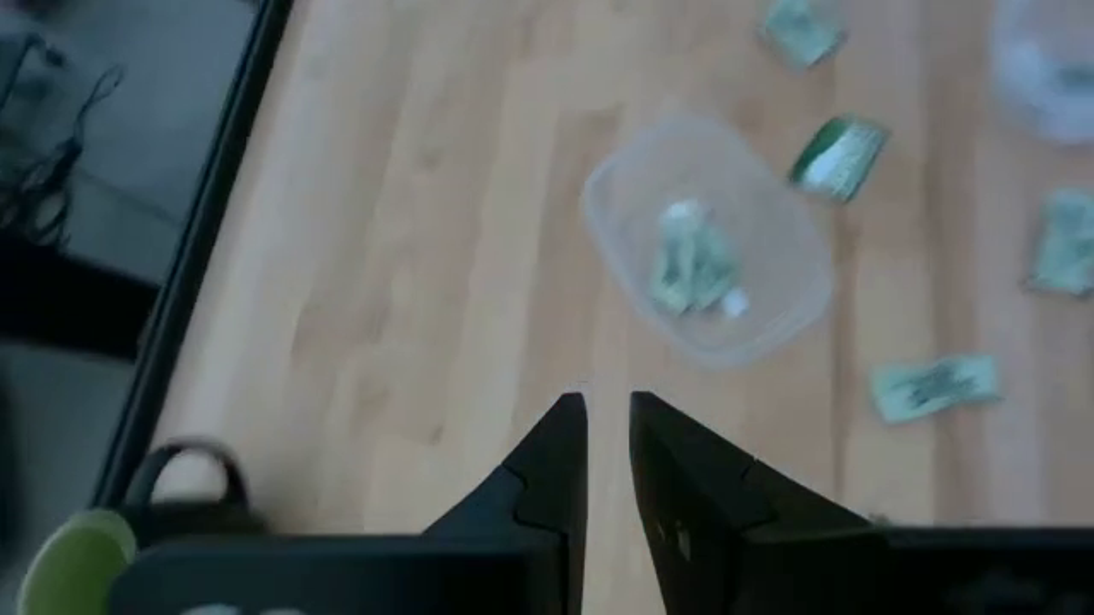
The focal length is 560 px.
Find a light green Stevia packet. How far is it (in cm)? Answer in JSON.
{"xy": [833, 164], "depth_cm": 33.9}
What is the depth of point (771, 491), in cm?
6.6
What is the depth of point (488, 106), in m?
0.435
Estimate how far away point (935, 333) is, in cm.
29.8
